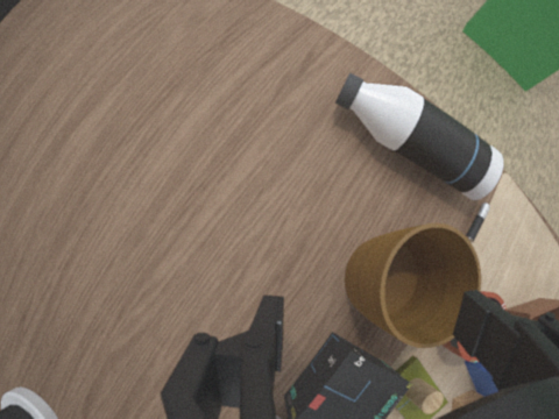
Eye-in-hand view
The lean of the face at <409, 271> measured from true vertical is 90°.
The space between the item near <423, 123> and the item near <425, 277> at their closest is 6 centimetres.
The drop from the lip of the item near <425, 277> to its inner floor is 8 centimetres.
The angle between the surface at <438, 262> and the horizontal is 87°.
